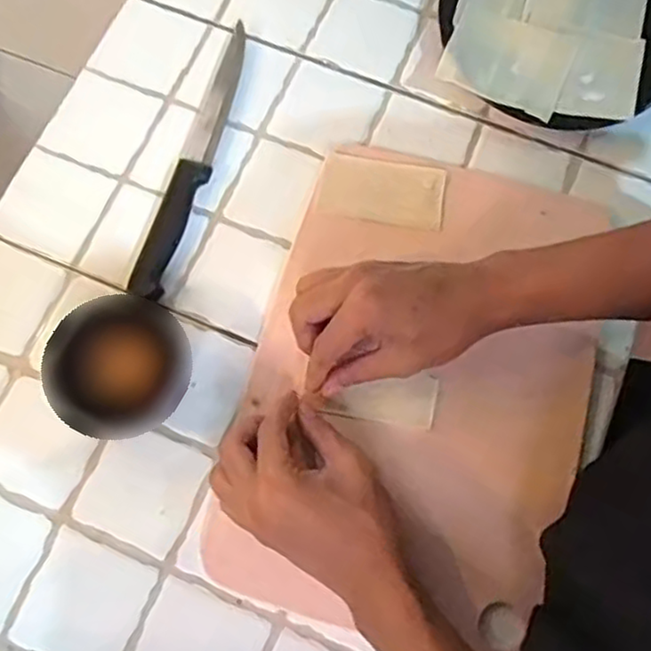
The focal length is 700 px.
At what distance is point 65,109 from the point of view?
0.577 metres

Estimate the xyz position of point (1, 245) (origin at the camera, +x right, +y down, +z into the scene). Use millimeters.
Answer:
(-251, -62, 538)

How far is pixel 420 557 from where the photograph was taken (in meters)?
0.468

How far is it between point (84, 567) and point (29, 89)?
4.756ft

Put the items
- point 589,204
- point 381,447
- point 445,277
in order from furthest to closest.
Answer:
1. point 589,204
2. point 381,447
3. point 445,277

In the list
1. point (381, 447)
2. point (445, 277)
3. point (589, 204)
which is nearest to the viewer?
point (445, 277)

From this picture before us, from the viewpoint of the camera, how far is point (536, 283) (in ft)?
1.383

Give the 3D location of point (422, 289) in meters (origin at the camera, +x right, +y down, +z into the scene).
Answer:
(0.061, -0.023, 0.435)

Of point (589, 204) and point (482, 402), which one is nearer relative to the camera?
point (482, 402)

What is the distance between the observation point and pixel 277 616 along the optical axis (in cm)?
46.1

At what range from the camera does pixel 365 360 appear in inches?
18.20

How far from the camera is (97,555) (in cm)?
47.1

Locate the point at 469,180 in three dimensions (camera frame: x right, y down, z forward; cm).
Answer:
(11.4, -11.5, 55.1)

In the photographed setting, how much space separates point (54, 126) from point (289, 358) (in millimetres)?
280

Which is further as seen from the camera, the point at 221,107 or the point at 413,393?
the point at 221,107

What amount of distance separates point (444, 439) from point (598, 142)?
0.921 ft

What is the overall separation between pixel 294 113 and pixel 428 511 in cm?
33.6

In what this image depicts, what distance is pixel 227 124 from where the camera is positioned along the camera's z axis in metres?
0.570

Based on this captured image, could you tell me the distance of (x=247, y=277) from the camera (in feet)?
1.761

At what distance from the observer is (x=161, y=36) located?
1.959 feet

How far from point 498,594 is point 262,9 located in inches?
19.80

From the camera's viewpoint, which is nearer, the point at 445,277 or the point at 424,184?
the point at 445,277

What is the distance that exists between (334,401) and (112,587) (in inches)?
7.67
